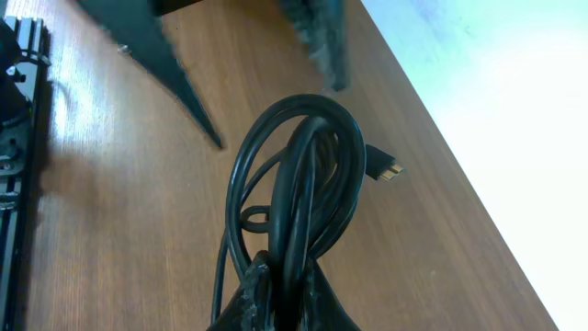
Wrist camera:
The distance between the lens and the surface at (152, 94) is 20 in.
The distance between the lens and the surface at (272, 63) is 25 in.
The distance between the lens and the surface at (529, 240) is 21 in.
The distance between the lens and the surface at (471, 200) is 24 in.
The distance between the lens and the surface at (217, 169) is 19 in.
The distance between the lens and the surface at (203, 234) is 16 in.
